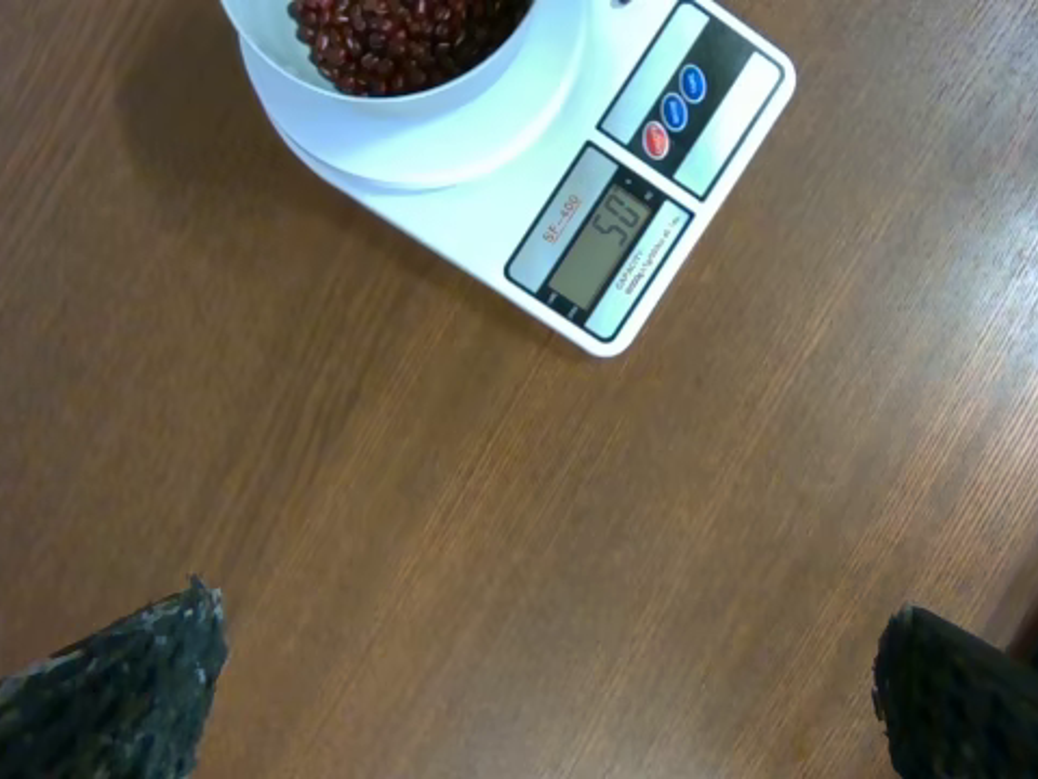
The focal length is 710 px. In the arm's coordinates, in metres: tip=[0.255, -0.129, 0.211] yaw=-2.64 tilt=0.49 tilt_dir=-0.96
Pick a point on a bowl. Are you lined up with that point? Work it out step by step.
Bowl: at (293, 65)
Going straight down, the gripper lands at: (588, 480)
Gap right in the picture ≈ -0.106 m
Gap up in the picture ≈ 0.154 m
Picture right, in the arm's axes = (cos(yaw), sin(yaw)) = (cos(-2.64), sin(-2.64)) = (-0.877, -0.481)
Picture up, in the arm's axes = (-sin(yaw), cos(yaw)) = (0.481, -0.877)
Move = gap right × picture right + gap up × picture up = -0.106 × (-0.877, -0.481) + 0.154 × (0.481, -0.877) = (0.167, -0.084) m
Target = tip + move = (0.255, -0.129) + (0.167, -0.084) = (0.422, -0.213) m
Distance to move = √(0.167² + (-0.084)²) = 0.187 m
Lined up (within 0.02 m)? 0.187 ≥ 0.02, so no
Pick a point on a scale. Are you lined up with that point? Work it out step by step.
Scale: at (556, 182)
Going straight down, the gripper lands at: (588, 480)
Gap right in the picture ≈ -0.014 m
Gap up in the picture ≈ 0.127 m
Picture right, in the arm's axes = (cos(yaw), sin(yaw)) = (cos(-2.64), sin(-2.64)) = (-0.877, -0.481)
Picture up, in the arm's axes = (-sin(yaw), cos(yaw)) = (0.481, -0.877)
Move = gap right × picture right + gap up × picture up = -0.014 × (-0.877, -0.481) + 0.127 × (0.481, -0.877) = (0.073, -0.105) m
Target = tip + move = (0.255, -0.129) + (0.073, -0.105) = (0.328, -0.234) m
Distance to move = √(0.073² + (-0.105)²) = 0.128 m
Lined up (within 0.02 m)? 0.128 ≥ 0.02, so no
